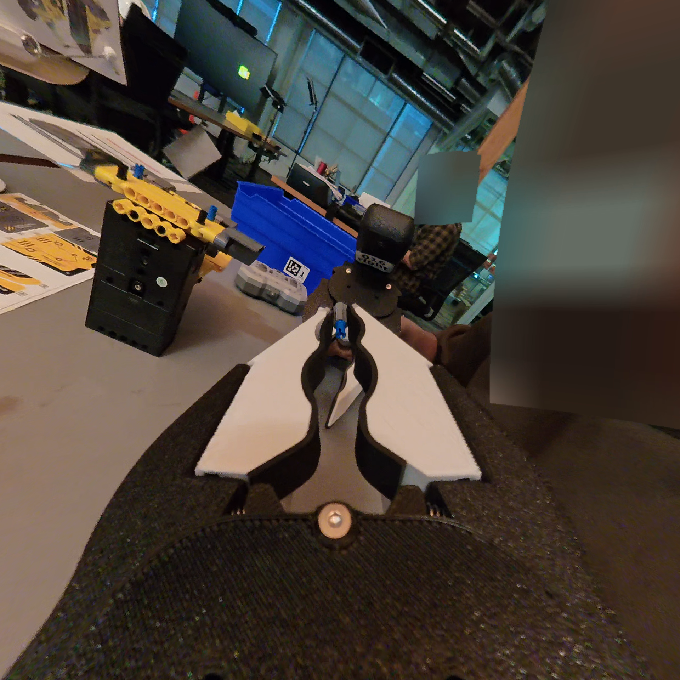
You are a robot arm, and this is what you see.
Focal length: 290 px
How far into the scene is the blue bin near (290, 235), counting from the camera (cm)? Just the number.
46.5
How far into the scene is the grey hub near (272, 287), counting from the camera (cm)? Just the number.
39.4
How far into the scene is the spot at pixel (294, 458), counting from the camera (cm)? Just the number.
6.8
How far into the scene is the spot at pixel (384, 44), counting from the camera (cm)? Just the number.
456.3
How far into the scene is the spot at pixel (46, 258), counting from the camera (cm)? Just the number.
25.4
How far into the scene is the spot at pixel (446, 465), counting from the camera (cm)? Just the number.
6.6
